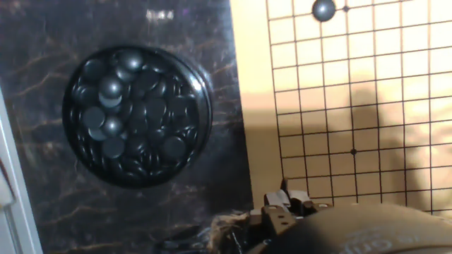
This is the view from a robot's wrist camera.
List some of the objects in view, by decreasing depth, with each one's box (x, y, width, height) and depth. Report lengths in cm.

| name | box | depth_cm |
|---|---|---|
| black go stone | [102, 138, 23, 21] | 29.9 |
| black go stone | [102, 116, 22, 21] | 29.8 |
| black bowl | [62, 47, 150, 141] | 29.6 |
| black go stone | [82, 107, 23, 22] | 29.5 |
| black go stone | [75, 85, 23, 22] | 28.9 |
| black go stone | [100, 75, 23, 24] | 28.7 |
| black go stone | [115, 66, 21, 17] | 28.4 |
| black go stone | [82, 59, 25, 22] | 28.1 |
| black go stone | [119, 49, 25, 23] | 28.0 |

